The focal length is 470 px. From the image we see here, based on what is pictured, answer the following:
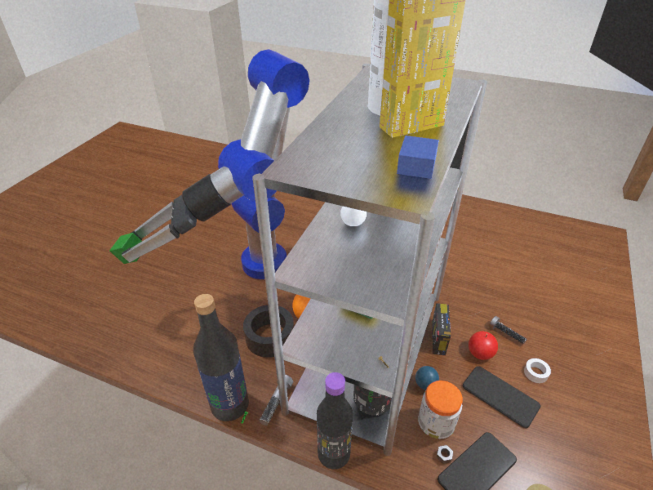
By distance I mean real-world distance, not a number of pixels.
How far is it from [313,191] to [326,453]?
494 millimetres

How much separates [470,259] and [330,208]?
23.36 inches

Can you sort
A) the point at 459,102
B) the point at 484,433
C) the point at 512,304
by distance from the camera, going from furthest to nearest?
the point at 512,304 → the point at 484,433 → the point at 459,102

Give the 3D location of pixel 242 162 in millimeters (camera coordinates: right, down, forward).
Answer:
(-157, -156, 883)

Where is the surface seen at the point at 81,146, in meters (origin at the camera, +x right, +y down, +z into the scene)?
(-0.910, -0.365, 1.742)

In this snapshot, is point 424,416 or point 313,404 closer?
point 424,416

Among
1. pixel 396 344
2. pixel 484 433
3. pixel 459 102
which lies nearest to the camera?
pixel 459 102

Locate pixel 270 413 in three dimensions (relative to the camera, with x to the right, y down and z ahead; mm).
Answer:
(-107, 323, 900)

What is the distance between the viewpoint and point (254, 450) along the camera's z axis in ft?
5.967

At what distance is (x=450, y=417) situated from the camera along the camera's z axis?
0.834m

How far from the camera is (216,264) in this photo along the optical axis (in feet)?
4.108

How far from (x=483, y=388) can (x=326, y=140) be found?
62.3 centimetres

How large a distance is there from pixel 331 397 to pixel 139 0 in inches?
86.75

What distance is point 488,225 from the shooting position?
1.375 m

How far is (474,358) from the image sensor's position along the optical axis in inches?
40.22

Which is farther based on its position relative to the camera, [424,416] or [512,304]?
[512,304]

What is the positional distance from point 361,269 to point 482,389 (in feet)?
1.462

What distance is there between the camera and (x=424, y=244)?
20.86 inches

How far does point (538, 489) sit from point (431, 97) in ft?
2.197

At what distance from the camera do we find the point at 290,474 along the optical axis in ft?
5.742

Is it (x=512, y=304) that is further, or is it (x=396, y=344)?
(x=512, y=304)

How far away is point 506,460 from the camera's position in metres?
0.844

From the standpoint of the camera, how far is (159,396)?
0.952m
